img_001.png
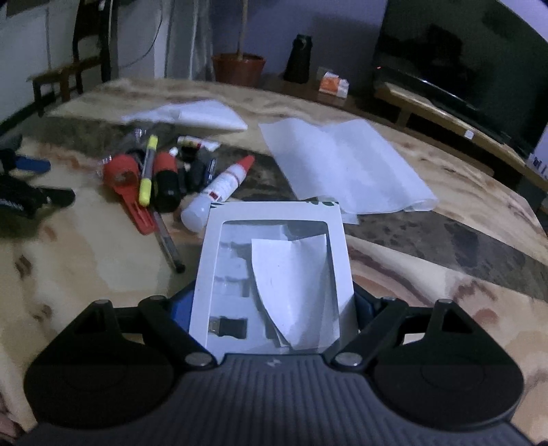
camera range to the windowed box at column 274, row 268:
0.130 m
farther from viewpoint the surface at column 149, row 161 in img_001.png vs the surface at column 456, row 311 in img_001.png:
the surface at column 149, row 161 in img_001.png
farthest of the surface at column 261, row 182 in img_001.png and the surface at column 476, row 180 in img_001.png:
the surface at column 476, row 180 in img_001.png
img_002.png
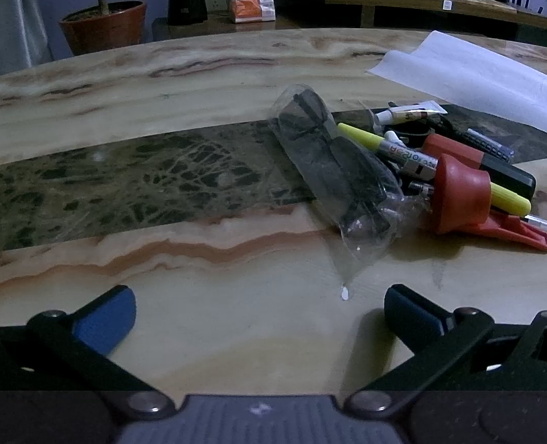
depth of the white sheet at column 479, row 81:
0.337 m
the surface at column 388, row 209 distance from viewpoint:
0.177 m
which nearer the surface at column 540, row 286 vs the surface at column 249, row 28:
the surface at column 540, row 286
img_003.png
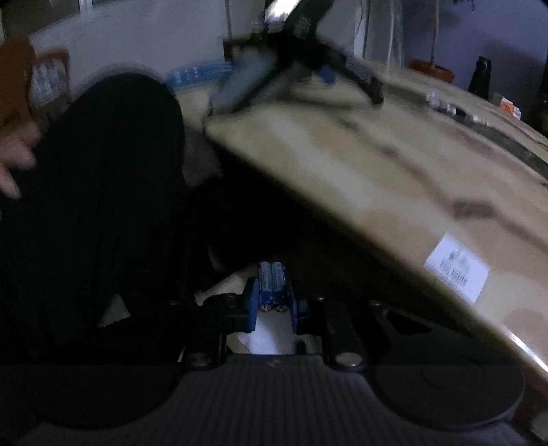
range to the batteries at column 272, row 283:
0.124 m
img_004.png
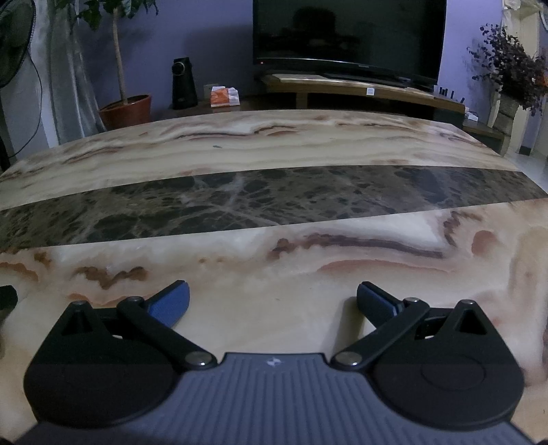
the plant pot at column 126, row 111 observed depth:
0.839 m
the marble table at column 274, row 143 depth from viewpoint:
0.353 m
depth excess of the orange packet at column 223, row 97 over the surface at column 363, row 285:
0.891 m
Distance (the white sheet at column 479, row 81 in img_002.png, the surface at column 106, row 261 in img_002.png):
0.375 m
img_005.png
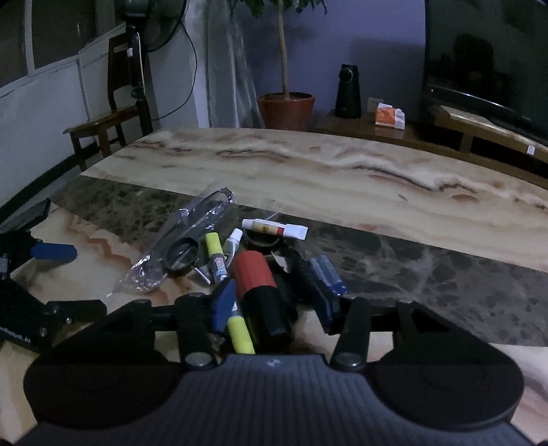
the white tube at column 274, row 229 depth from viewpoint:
0.226 m
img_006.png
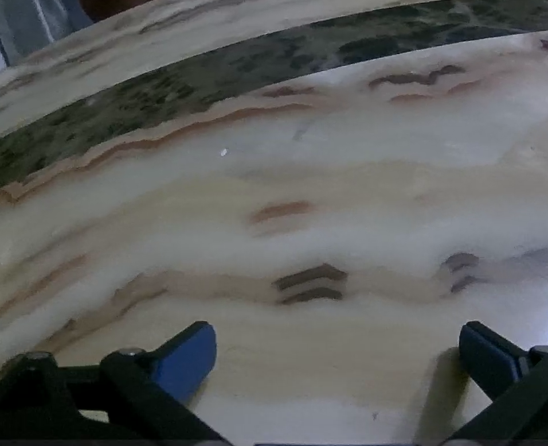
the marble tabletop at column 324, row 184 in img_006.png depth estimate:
0.227 m
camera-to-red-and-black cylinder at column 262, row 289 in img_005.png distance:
0.163 m
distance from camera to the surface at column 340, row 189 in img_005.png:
0.307 m
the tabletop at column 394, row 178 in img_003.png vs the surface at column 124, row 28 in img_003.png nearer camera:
the tabletop at column 394, row 178 in img_003.png
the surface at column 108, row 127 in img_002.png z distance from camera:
0.276 m
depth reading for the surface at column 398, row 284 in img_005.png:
0.187 m
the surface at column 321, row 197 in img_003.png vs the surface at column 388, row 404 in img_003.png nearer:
the surface at column 388, row 404 in img_003.png
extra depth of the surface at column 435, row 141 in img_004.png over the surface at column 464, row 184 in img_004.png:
0.137 m
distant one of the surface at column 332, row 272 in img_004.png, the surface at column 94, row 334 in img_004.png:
the surface at column 332, row 272 in img_004.png
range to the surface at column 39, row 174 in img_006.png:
0.309 m
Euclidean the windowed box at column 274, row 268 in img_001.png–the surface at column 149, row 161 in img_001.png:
0.207 m
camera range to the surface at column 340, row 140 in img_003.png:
0.250 m
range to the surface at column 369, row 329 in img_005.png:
0.071 m
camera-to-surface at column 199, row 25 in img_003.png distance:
1.793 m
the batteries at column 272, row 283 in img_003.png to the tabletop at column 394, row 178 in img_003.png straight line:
0.146 m
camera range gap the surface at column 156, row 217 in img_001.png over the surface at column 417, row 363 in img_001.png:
0.168 m
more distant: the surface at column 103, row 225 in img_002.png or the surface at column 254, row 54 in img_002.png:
the surface at column 254, row 54 in img_002.png
